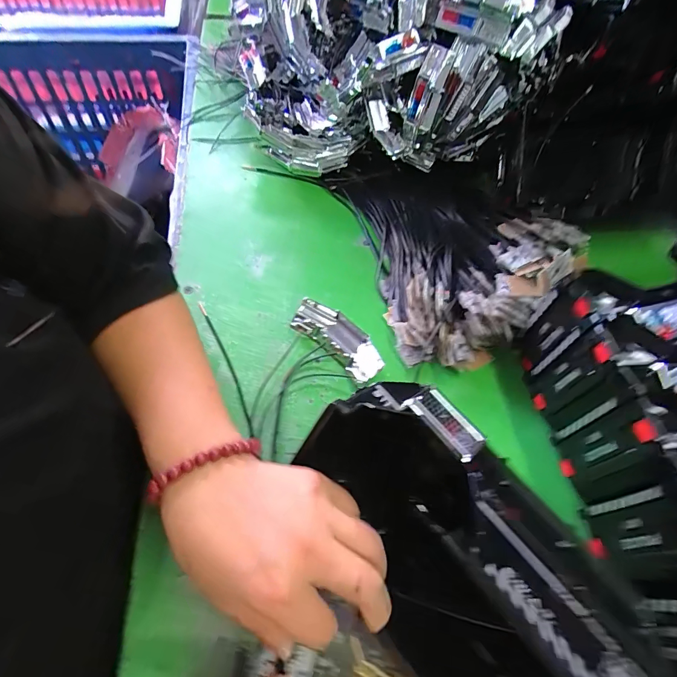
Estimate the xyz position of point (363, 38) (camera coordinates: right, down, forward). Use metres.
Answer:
(0.025, -0.302, 0.399)

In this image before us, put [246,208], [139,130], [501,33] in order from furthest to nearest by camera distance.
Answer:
[139,130] > [246,208] > [501,33]

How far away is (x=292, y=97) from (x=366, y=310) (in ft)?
1.080

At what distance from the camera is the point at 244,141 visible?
0.551m

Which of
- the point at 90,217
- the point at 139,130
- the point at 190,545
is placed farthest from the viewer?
the point at 139,130

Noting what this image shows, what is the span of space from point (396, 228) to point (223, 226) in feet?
0.663

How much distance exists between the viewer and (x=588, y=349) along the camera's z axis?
0.291 metres

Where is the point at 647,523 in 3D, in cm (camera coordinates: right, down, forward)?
(19.2, 11.5, 24.6)

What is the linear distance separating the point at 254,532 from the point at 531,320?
284 mm

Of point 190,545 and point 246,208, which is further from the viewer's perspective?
point 246,208

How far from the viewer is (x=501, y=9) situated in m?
0.366

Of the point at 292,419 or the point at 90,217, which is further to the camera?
the point at 292,419

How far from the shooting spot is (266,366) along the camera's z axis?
364mm

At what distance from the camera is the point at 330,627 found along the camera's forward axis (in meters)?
0.204

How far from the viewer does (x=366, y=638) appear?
0.868 ft

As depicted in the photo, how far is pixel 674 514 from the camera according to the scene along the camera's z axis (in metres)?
0.227

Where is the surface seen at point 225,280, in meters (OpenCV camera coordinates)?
(-0.120, -0.062, 0.419)

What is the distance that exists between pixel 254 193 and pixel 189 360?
295 millimetres

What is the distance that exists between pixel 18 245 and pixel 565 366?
1.213 feet

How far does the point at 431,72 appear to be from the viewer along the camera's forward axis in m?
0.397

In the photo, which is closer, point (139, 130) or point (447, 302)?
point (447, 302)

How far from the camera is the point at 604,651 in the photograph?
181mm

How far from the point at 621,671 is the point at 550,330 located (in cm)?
22.7
